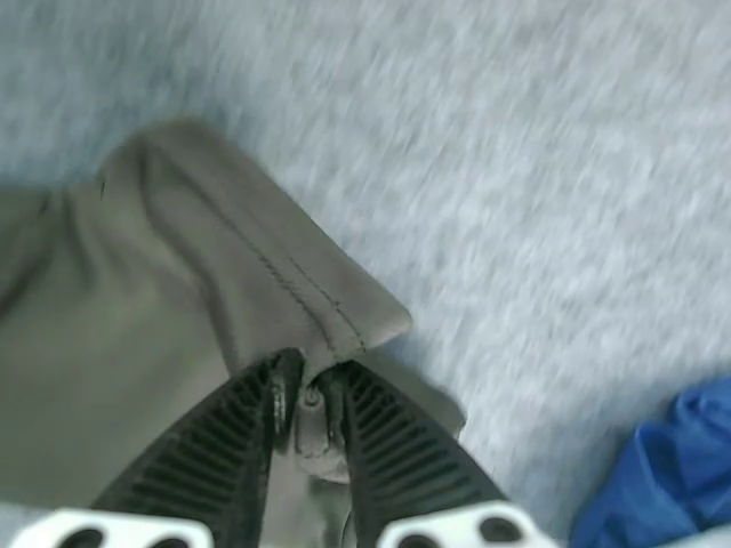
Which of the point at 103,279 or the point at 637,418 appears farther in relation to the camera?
the point at 637,418

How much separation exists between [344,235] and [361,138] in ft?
0.12

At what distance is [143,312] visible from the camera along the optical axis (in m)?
0.18

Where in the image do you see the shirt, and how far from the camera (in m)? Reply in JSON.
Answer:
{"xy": [127, 321], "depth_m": 0.186}

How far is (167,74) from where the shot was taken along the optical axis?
0.588 ft

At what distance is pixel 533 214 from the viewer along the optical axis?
0.649 feet

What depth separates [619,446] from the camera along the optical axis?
0.23 meters

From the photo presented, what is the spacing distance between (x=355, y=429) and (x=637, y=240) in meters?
0.16

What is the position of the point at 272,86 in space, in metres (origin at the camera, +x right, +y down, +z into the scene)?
(-0.029, -0.063, 0.181)

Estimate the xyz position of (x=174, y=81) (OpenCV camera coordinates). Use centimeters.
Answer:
(-6.3, -6.4, 18.0)

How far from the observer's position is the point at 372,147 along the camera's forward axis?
0.618 ft

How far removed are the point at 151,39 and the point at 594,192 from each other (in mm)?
167

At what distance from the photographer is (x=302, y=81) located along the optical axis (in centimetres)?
18.1

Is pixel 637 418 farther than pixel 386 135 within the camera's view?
Yes

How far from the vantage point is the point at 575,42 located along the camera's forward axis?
0.18 meters

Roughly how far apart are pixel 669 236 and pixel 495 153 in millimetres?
77

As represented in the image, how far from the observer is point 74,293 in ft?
0.61

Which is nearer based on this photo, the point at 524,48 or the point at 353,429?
the point at 353,429
